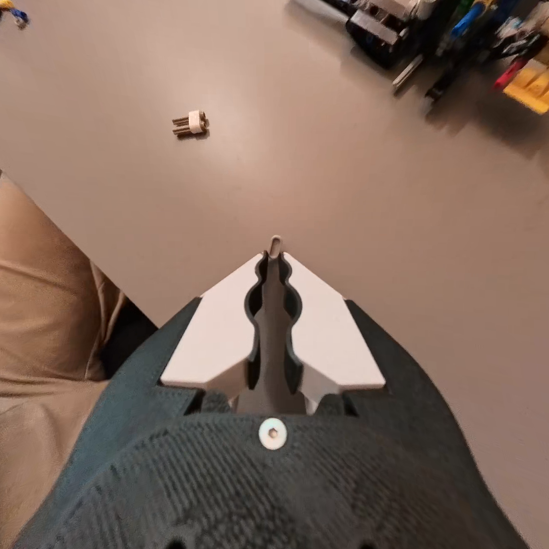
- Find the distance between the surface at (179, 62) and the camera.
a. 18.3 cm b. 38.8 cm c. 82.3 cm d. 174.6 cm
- a
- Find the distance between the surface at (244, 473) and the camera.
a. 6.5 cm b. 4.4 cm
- b
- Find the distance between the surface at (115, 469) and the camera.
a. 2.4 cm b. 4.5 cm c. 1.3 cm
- b
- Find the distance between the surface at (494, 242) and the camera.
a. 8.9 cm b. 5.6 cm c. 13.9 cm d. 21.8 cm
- c
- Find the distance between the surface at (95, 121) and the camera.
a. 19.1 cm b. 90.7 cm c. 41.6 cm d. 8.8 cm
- a
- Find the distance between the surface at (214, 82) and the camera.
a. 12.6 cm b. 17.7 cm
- b
